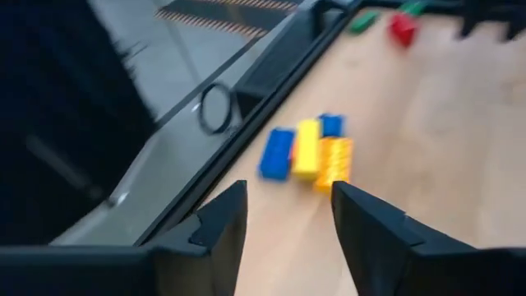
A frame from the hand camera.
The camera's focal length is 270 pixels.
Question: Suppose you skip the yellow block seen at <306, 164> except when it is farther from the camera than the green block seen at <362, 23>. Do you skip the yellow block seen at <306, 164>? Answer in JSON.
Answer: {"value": "yes"}

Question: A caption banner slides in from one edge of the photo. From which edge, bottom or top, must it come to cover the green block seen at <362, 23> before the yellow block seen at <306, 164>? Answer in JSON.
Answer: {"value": "top"}

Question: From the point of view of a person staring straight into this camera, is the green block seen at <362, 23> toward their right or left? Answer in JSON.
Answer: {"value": "left"}

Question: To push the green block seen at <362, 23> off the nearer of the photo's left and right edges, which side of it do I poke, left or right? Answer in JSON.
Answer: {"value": "left"}

